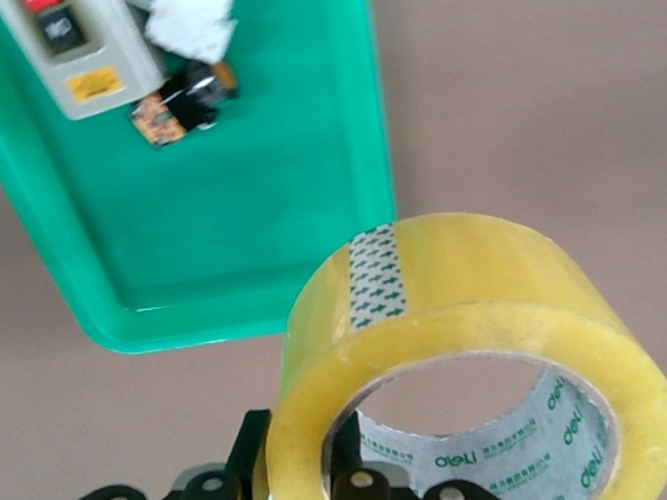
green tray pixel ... x=235, y=205
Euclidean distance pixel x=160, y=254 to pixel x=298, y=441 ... 32.3 cm
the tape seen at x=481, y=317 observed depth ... 12.2 cm
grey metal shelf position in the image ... No grey metal shelf in this image
